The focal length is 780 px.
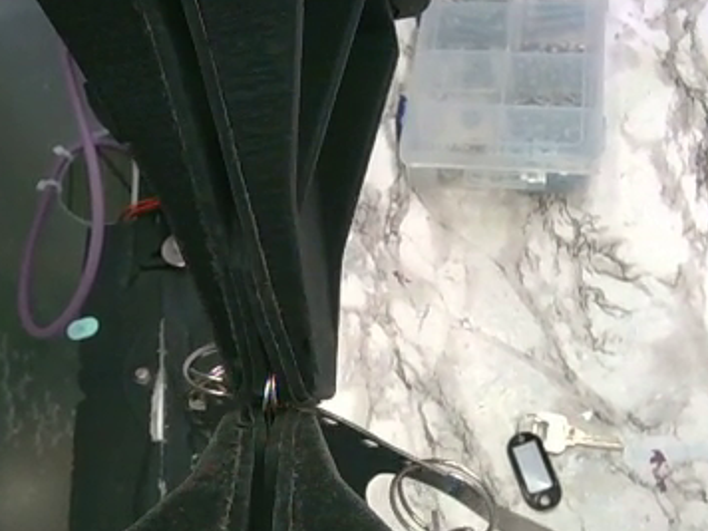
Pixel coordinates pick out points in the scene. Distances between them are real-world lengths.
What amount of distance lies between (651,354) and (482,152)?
0.178m

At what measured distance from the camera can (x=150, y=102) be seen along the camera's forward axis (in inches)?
4.67

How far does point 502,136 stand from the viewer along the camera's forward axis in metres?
0.561

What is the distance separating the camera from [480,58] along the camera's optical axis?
1.967 ft

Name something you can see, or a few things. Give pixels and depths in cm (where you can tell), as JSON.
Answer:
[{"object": "wire keyring", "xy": [442, 502]}, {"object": "clear compartment box", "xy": [504, 66]}, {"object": "black oval tag", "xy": [537, 466], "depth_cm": 46.4}]

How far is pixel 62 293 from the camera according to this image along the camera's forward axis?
573 millimetres

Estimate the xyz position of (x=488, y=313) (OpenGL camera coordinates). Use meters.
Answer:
(0.089, -0.032, -0.523)

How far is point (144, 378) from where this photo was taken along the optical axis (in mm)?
527

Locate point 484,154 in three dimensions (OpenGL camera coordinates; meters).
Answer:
(0.090, 0.077, -0.557)

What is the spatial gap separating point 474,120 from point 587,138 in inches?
3.11

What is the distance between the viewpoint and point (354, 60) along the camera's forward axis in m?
0.161

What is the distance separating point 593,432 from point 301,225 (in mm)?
389

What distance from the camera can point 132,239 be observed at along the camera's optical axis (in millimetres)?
590

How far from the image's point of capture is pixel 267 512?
0.092 meters

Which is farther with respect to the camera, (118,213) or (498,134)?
(118,213)

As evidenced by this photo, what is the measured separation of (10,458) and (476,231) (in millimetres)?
357

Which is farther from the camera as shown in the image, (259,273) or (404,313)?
(404,313)

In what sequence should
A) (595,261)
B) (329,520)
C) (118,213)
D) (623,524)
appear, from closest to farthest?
(329,520) → (623,524) → (595,261) → (118,213)
